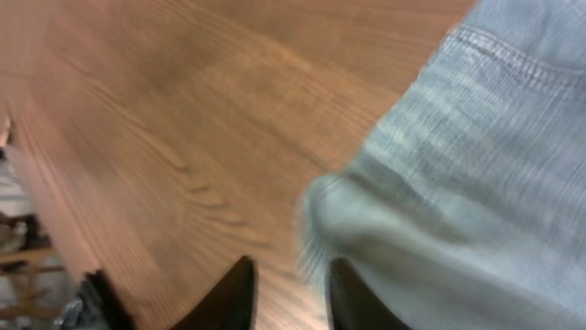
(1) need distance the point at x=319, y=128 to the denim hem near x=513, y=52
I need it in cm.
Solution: 14.4 centimetres.
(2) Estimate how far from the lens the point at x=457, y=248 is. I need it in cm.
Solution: 20.0 centimetres.
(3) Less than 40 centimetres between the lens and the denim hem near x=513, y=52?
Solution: Yes.
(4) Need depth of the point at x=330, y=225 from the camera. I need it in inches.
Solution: 9.7 inches.
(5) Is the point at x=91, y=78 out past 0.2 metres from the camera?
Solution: Yes.
